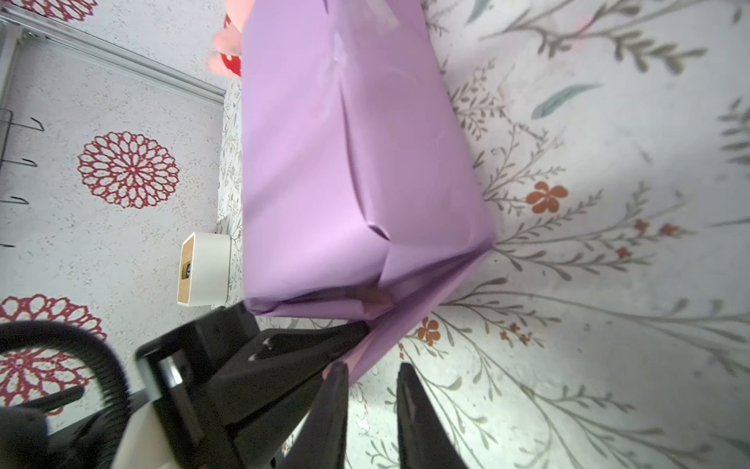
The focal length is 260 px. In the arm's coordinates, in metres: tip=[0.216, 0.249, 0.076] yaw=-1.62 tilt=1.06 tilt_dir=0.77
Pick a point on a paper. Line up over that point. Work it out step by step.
Paper: at (356, 162)
Where the gripper would land: (468, 347)
Error right in the image ≈ 0.006 m, after correcting for the viewing angle (in raw pixels, the point is left of the landing spot)
Error up in the image ≈ 0.071 m
Image right, in the arm's axes = (cos(yaw), sin(yaw)) = (cos(-1.62), sin(-1.62)) = (-0.049, -0.999)
Image up, in the arm's axes = (-sin(yaw), cos(yaw)) = (0.999, -0.049)
Move = error right × image right + error up × image up = 0.006 × (-0.049, -0.999) + 0.071 × (0.999, -0.049) = (0.071, -0.009) m
Goal = tip + move = (0.216, 0.249) + (0.071, -0.009) = (0.287, 0.240) m
Length of the move = √(0.071² + (-0.009)²) = 0.072 m
Lined up before the move (within 0.02 m)? 0.072 ≥ 0.02, so no
